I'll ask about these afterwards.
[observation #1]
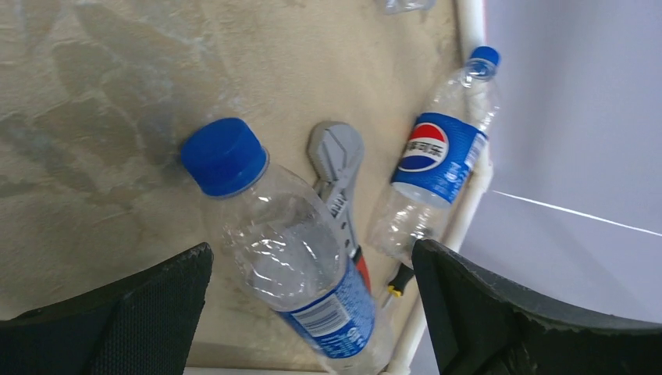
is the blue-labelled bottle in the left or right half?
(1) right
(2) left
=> 1
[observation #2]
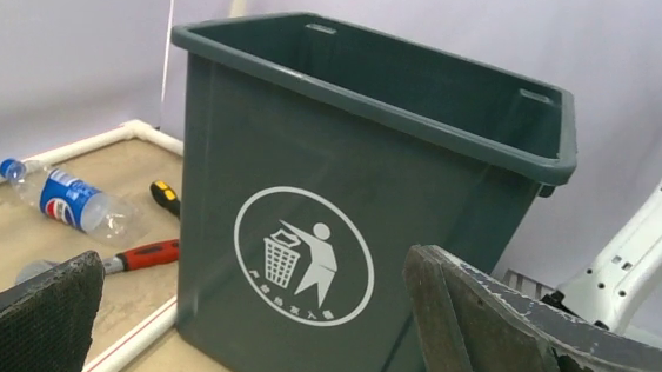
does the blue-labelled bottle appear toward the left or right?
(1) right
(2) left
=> 2
